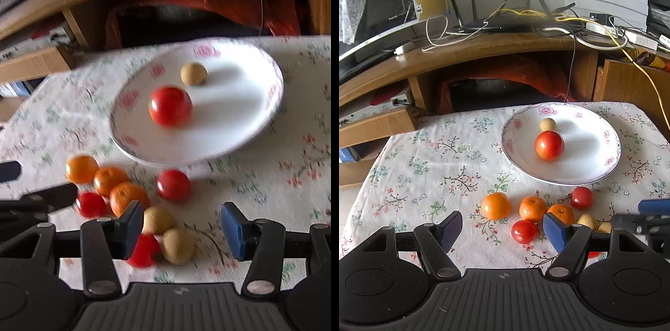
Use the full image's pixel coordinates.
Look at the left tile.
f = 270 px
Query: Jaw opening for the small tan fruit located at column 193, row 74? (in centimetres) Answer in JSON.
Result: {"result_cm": 3.1}
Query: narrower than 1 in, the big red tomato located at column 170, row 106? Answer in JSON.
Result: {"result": false}
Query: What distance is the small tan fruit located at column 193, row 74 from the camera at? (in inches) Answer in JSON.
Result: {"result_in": 11.5}
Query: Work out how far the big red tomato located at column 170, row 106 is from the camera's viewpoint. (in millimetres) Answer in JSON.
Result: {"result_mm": 255}
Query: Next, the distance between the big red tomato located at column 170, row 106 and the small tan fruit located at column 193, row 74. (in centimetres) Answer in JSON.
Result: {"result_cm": 6.2}
